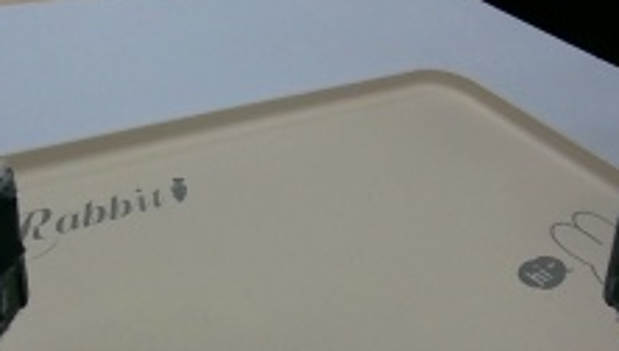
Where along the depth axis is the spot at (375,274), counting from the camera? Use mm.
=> Maybe 295 mm.
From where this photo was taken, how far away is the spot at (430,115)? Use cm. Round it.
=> Approximately 43 cm.
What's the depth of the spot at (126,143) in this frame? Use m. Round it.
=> The spot at (126,143) sits about 0.34 m away.
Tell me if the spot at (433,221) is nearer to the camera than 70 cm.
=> Yep
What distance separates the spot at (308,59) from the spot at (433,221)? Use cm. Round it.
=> 19 cm
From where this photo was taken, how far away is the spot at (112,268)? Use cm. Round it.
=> I'd say 27 cm.
